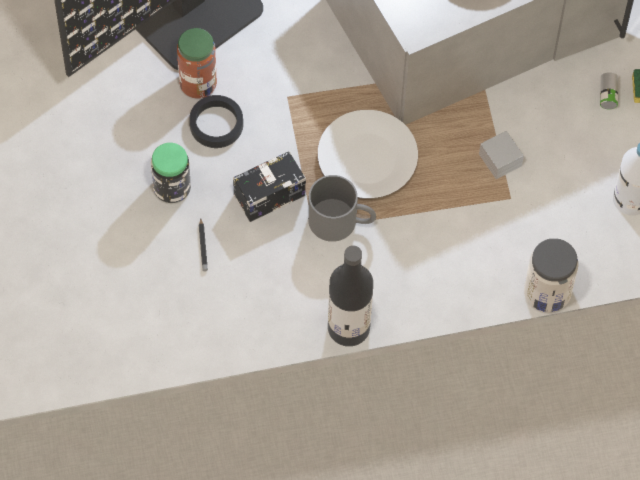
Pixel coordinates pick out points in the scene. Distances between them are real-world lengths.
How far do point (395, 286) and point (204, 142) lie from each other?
45.0 cm

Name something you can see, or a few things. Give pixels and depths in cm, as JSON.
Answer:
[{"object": "box", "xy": [269, 186], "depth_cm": 442.5}]

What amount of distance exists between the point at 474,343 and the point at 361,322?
36.92 inches

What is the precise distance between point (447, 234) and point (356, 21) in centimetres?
43.4

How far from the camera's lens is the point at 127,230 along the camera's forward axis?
4.461 m

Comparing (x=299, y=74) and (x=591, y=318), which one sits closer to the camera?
(x=299, y=74)

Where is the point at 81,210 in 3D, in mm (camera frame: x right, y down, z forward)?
(-435, -54, 4478)

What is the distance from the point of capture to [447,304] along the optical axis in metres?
4.405

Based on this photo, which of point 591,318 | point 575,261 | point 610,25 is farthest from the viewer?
point 591,318

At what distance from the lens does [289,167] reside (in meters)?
4.443

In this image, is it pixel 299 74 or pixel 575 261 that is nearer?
pixel 575 261

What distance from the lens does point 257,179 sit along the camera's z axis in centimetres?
443.1

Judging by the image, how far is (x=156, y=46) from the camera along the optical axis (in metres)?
4.621

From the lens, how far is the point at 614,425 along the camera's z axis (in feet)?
16.756

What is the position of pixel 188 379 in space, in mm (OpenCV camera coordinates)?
(-232, 246, 4333)

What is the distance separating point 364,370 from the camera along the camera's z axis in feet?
16.910

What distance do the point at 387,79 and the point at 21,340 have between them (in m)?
0.821

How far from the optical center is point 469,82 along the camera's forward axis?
4.543 metres
